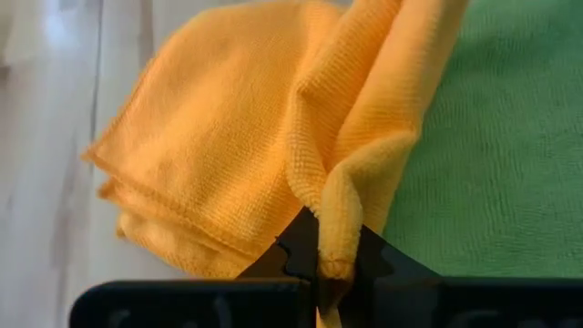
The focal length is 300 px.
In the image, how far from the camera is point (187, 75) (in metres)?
0.152

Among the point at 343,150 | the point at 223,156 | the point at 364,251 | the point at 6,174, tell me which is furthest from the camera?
the point at 6,174

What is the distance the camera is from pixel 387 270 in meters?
0.061

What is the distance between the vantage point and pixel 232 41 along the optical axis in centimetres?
15.3

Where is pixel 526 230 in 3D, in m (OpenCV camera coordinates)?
(0.094, 0.026, 0.118)

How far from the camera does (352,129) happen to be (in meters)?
0.111

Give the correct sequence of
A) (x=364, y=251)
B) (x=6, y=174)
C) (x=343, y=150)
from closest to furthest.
(x=364, y=251) < (x=343, y=150) < (x=6, y=174)

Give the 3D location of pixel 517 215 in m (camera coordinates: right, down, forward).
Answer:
(0.092, 0.020, 0.121)

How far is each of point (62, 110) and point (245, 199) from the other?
168 mm

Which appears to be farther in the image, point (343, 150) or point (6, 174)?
point (6, 174)

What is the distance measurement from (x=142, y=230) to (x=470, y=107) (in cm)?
17.1

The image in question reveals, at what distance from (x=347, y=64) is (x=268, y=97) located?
0.142 ft

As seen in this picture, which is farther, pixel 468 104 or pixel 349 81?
pixel 468 104

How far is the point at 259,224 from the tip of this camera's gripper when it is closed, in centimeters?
2.8

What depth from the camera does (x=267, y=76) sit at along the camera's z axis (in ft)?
0.475

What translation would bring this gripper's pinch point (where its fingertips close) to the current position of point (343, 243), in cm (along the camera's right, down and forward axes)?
(0.3, 0.0, -3.5)

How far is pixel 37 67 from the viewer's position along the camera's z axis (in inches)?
8.86

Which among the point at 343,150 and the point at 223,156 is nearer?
the point at 343,150

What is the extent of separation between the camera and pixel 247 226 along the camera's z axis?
122 millimetres

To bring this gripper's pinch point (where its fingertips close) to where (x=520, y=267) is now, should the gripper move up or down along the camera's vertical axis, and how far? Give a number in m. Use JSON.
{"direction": "down", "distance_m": 0.020}

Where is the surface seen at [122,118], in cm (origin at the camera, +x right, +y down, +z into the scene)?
(-8.9, -2.5, 15.2)

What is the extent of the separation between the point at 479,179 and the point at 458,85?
50 mm

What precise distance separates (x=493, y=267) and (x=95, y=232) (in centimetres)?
19.3

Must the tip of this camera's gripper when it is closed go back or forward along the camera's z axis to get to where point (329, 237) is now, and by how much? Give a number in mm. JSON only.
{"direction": "back", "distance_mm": 33}

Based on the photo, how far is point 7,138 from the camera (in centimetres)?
20.1

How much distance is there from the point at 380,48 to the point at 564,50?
10.2cm

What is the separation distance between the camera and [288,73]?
0.473 feet
